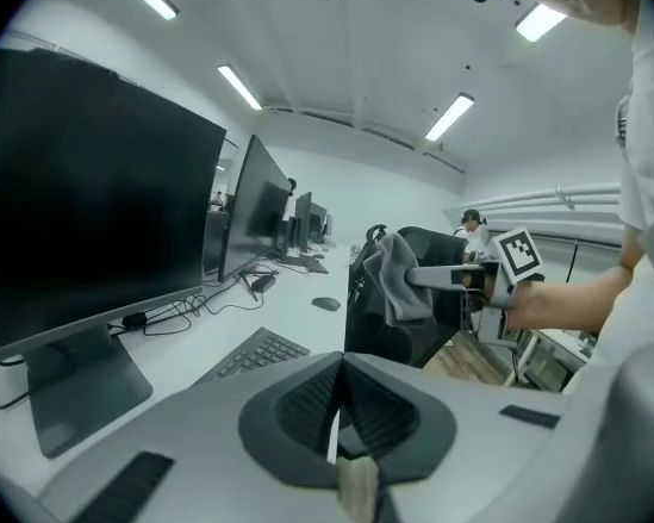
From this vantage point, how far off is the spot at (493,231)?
243.8 cm
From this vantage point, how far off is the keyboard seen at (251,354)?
31.8 cm
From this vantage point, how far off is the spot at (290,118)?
352.2 cm
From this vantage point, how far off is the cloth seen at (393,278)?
23.7 cm
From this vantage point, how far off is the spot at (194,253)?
29.8 cm
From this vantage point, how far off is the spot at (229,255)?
42.5 cm
